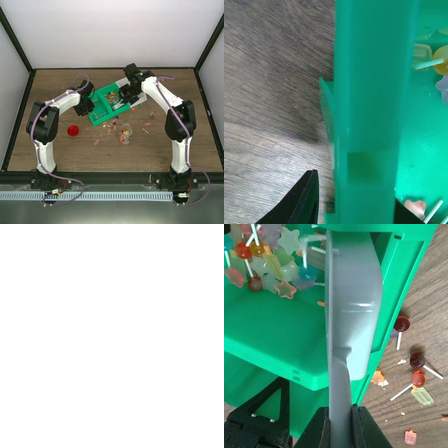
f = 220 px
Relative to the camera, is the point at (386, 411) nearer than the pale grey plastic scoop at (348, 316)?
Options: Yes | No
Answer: No
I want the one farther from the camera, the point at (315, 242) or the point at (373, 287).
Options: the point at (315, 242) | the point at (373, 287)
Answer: the point at (315, 242)
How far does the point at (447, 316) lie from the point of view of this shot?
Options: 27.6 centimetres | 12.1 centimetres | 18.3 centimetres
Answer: 18.3 centimetres
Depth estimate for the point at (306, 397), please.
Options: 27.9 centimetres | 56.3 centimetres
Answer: 27.9 centimetres
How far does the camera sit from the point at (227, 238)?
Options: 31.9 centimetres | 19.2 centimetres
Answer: 19.2 centimetres
